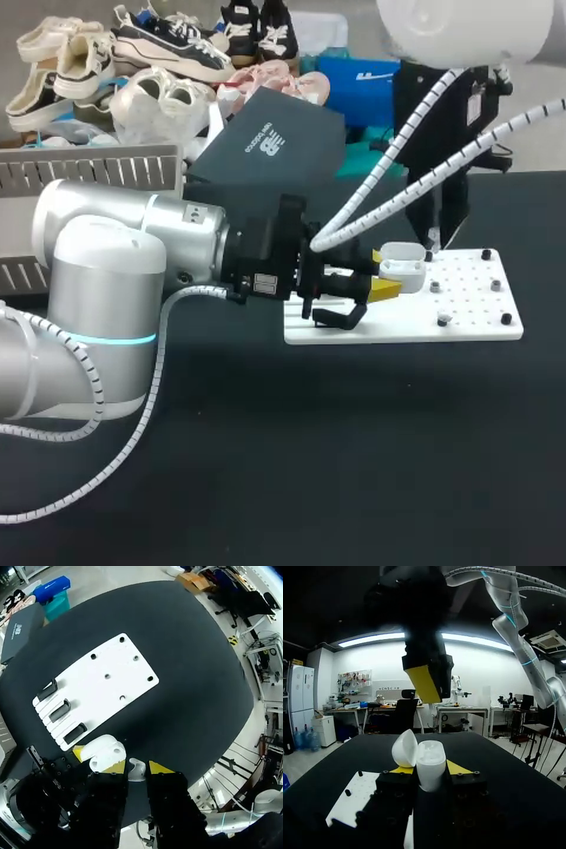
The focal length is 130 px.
Along the camera's viewing axis, the open case at 102,752 is 13.8 cm out.
The distance from the camera to the point at 118,708 comes out to 28.5 cm.
Going straight from the open case at 102,752 to the point at 55,665 covers 26.4 cm.
By my estimate, the point at 121,639 is 27.1 cm from the camera.
For the point at 172,689 versus the point at 105,699, the deeper object is the point at 172,689.
Comparing how far the point at 185,639 and the point at 55,665 are from the camera, the farther is the point at 185,639.
